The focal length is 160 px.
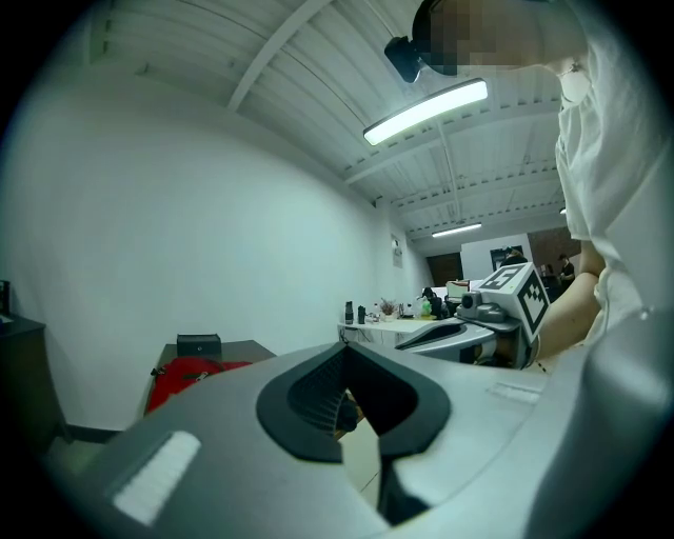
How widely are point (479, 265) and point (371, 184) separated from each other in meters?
5.043

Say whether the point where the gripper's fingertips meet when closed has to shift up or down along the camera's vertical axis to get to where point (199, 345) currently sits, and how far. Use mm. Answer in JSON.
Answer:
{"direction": "down", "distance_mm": 352}

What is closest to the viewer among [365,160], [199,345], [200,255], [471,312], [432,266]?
[471,312]

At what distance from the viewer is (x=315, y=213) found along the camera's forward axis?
1680 mm

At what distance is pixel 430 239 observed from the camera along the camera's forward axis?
14.708ft

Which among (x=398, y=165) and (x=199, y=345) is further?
(x=398, y=165)

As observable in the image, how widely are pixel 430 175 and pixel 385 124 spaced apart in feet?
5.212

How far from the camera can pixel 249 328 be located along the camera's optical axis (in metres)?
1.018

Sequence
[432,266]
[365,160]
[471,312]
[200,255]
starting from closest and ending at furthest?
[471,312], [200,255], [365,160], [432,266]

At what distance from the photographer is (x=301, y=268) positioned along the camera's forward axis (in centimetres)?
145.9

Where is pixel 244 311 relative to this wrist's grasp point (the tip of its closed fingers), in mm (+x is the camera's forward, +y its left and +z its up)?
(908, 683, -257)

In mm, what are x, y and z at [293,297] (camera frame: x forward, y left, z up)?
(1348, 404, -260)

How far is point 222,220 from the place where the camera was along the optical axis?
3.133ft

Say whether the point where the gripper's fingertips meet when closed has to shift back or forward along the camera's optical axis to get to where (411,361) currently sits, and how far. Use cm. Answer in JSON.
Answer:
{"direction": "back", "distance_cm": 3.4}

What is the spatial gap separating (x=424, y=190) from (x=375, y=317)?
2522 millimetres

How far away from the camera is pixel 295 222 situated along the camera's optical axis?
4.787 feet

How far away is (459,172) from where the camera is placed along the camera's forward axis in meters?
1.990

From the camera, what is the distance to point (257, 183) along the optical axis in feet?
3.861

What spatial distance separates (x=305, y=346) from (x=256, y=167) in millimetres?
1682

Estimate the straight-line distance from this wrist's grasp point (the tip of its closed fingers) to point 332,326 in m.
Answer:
1.669

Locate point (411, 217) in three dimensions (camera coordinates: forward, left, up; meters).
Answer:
(3.676, -1.794, 1.262)

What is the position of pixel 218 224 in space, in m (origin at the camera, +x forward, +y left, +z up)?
(0.931, 0.840, 0.300)

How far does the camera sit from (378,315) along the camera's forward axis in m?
1.627

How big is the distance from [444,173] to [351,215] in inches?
68.29

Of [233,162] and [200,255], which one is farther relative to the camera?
[233,162]

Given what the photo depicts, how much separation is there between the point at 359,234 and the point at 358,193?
77.2cm

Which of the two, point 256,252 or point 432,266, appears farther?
point 432,266
